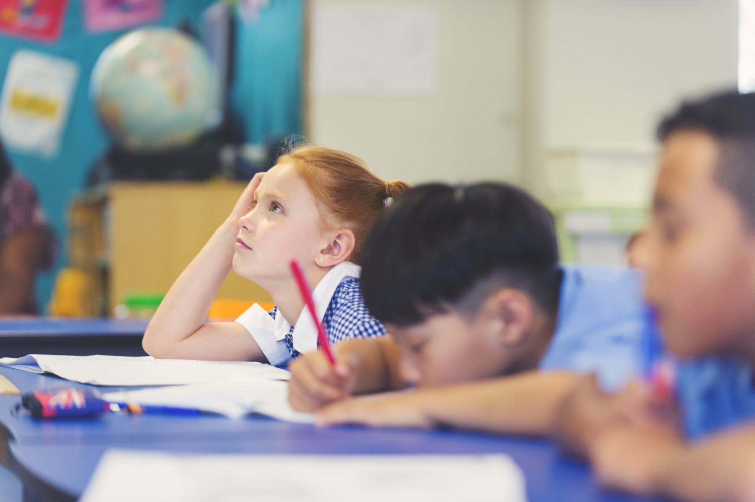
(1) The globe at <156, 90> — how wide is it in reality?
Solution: 1.1 ft.
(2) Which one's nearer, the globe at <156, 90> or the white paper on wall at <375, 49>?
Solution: The globe.
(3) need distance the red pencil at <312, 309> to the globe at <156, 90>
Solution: 6.1 ft.
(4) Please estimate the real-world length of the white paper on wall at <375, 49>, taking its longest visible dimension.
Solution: 1.4 ft.
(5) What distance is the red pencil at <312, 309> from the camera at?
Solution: 4.6 ft.
